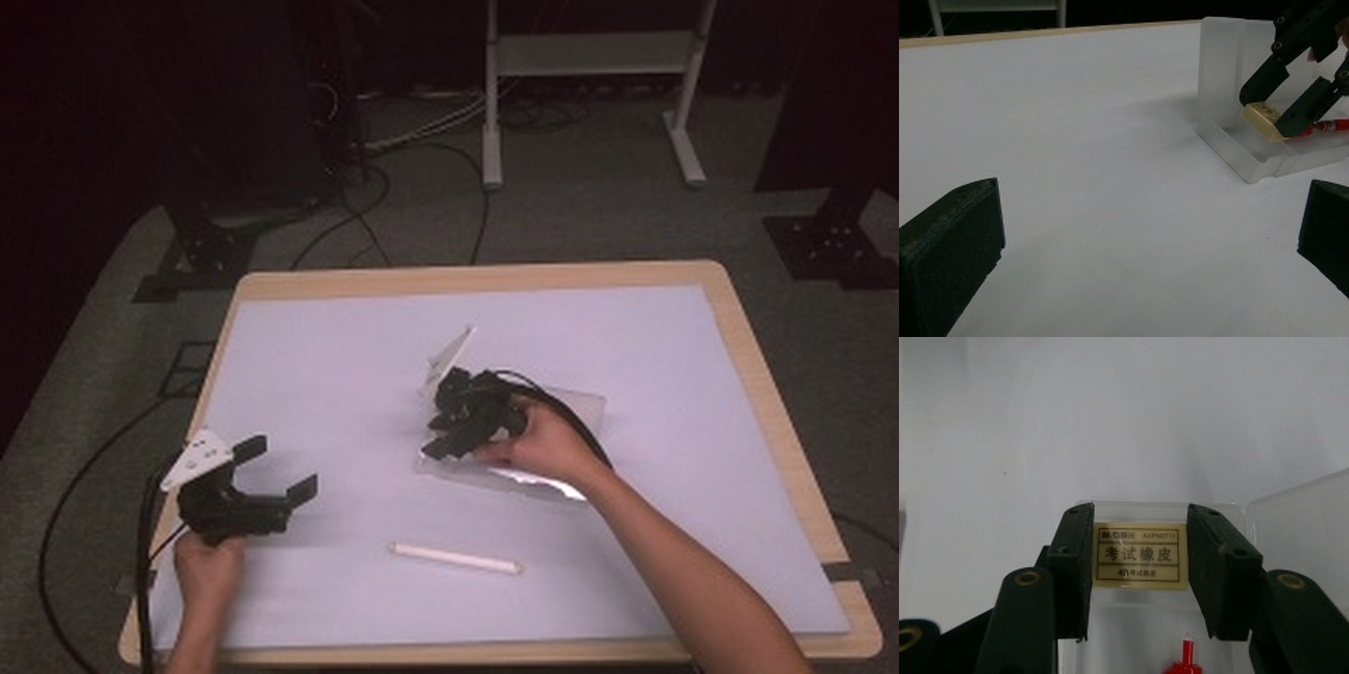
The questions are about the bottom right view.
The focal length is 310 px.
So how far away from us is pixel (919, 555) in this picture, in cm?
14.3cm
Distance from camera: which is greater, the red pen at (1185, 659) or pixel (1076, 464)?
pixel (1076, 464)
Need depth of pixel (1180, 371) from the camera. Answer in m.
0.176m
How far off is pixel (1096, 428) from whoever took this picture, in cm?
16.5cm
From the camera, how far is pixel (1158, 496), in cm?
15.3cm
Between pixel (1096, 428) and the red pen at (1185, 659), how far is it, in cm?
11.8cm
